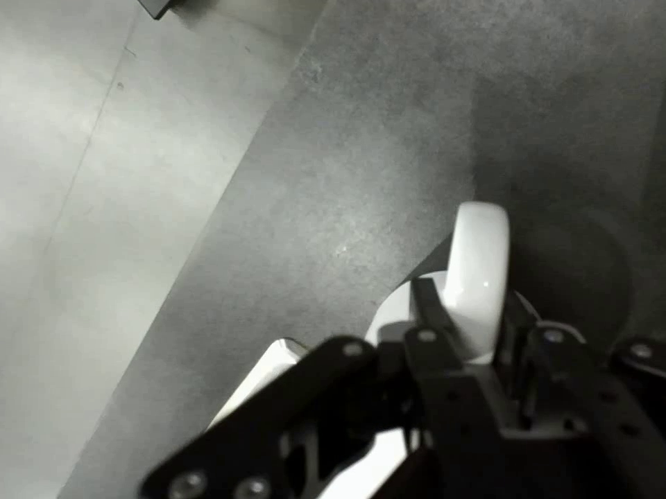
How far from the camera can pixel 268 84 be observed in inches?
45.47

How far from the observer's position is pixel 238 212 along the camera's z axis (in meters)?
0.259

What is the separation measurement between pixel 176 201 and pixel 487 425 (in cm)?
130.9

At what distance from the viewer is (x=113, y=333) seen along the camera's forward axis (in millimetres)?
1512

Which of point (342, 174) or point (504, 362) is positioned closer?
point (504, 362)

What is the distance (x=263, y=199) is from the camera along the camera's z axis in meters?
0.253

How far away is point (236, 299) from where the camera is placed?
0.276 meters

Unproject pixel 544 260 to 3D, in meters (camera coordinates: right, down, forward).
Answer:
(0.096, 0.005, 0.225)

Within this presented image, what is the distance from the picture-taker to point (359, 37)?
216mm

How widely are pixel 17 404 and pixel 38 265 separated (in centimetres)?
52.8

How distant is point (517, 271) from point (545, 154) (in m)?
0.054

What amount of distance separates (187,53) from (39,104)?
43.1 cm

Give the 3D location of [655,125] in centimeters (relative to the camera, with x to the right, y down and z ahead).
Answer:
(13.0, -5.0, 19.5)

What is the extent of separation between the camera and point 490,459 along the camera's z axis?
0.074 m

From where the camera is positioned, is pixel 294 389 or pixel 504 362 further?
pixel 504 362

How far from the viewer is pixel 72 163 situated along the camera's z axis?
135.6 centimetres

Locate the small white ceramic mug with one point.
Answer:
[479,256]

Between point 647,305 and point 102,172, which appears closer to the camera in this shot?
point 647,305
